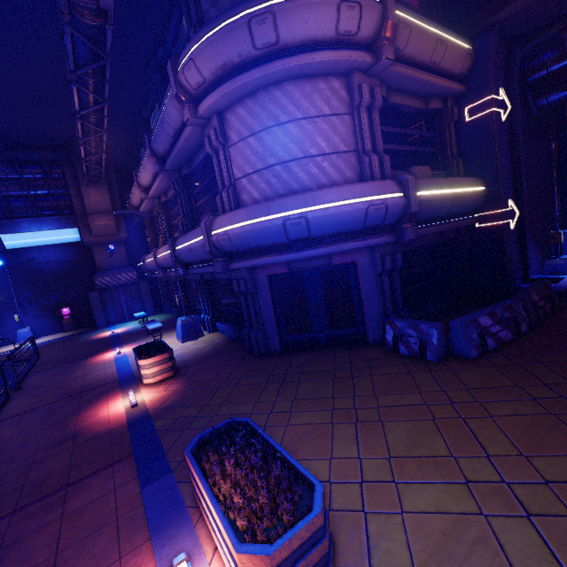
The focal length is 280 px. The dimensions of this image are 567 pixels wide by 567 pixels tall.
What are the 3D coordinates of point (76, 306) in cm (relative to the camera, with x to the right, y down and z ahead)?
(-1689, 192, 2314)

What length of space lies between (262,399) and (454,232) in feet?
30.7

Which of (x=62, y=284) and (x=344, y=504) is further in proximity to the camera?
(x=62, y=284)

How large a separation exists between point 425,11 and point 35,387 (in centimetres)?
1955

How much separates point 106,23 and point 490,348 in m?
13.0

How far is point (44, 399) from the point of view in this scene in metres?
9.13

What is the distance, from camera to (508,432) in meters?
4.36

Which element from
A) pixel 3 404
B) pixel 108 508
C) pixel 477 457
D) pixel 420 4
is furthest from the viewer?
pixel 420 4

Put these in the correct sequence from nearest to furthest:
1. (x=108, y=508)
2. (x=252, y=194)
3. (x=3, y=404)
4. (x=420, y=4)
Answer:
(x=108, y=508), (x=252, y=194), (x=3, y=404), (x=420, y=4)

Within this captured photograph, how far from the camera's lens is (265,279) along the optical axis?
9.14 meters

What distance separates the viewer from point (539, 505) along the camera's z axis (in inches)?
127

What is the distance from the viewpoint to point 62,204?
21.8 m

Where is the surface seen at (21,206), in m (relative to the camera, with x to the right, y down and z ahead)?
(-19.00, -5.56, 20.58)

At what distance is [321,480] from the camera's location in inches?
161

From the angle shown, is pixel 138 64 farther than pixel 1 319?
No

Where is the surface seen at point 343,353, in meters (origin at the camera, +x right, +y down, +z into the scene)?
(1.79, 2.08, 8.48)

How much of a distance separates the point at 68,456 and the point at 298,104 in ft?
32.0

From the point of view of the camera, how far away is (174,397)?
7.59 meters

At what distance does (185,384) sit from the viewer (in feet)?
27.1

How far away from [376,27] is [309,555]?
10227 mm

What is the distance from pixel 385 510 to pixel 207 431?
2629 mm

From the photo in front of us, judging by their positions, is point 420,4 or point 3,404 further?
point 420,4

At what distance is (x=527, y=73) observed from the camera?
1109 centimetres
